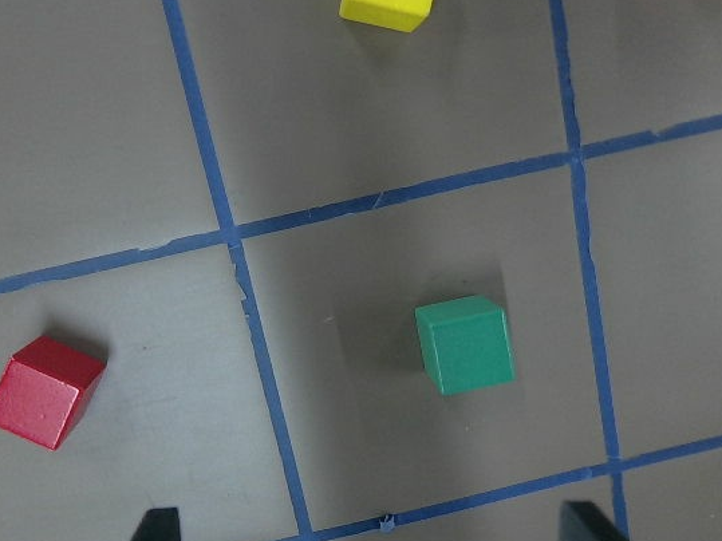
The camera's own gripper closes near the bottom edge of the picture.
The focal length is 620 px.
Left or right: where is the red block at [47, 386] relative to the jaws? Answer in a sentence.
Relative to the gripper, the red block at [47, 386] is on the left.
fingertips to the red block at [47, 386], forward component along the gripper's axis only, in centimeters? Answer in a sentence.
Looking down the gripper's axis, the fingertips are behind the red block at [47, 386] by 22.4 centimeters.
